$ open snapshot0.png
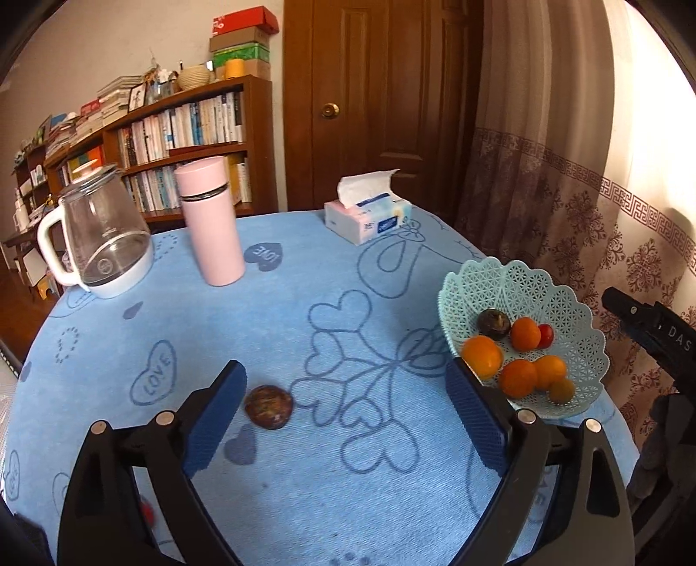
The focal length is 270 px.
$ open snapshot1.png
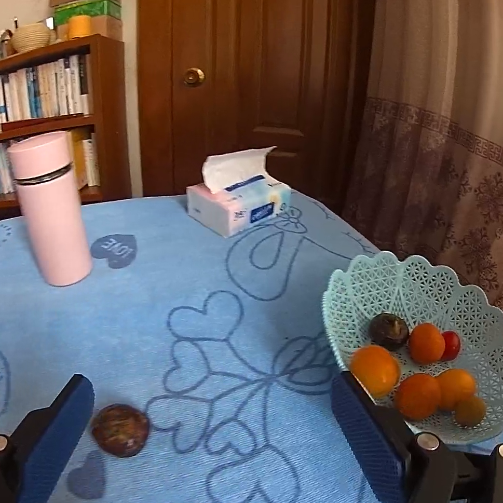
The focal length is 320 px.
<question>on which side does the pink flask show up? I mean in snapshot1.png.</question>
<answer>left</answer>
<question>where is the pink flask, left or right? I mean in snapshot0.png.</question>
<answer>left</answer>
